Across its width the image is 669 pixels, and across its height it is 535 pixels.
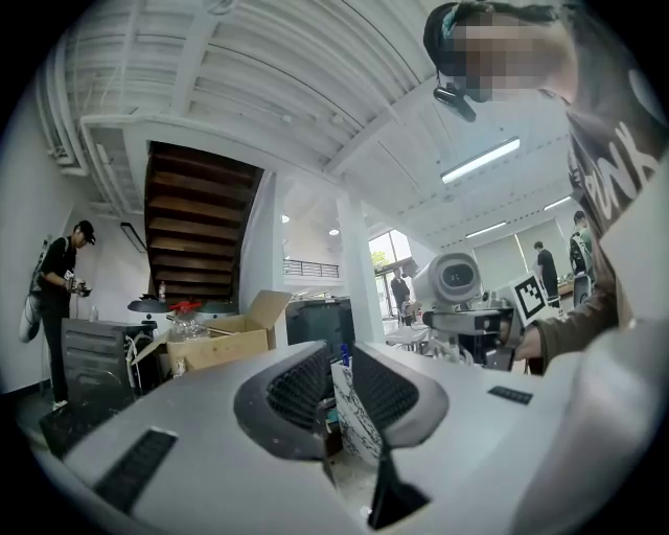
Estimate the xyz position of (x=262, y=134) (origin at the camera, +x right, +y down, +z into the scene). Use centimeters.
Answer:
(-70.0, -128.2, 117.4)

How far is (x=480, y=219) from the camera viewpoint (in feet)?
10.218

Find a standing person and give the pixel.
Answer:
(56, 293)

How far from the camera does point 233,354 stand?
2.305 ft

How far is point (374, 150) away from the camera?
1.592 m

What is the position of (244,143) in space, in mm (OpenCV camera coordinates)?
(-833, -1126, 1099)

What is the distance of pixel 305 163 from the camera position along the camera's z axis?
149.1 cm

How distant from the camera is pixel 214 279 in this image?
2.066 metres

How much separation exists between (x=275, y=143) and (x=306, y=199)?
2.877m

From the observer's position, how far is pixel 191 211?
4.567 ft

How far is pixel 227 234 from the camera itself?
1.813 metres

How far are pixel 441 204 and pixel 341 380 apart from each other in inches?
117.71

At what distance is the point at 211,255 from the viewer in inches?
75.91

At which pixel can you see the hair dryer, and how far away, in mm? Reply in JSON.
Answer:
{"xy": [453, 277], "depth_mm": 190}

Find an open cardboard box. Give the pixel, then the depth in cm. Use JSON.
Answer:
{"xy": [225, 339], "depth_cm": 69.2}

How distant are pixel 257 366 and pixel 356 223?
6.041 ft

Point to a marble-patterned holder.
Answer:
[355, 418]

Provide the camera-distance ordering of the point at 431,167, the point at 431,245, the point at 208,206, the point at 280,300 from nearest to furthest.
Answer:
1. the point at 280,300
2. the point at 208,206
3. the point at 431,167
4. the point at 431,245

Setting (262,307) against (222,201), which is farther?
(222,201)

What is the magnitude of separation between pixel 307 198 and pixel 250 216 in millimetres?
2285

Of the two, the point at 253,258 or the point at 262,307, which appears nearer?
the point at 262,307
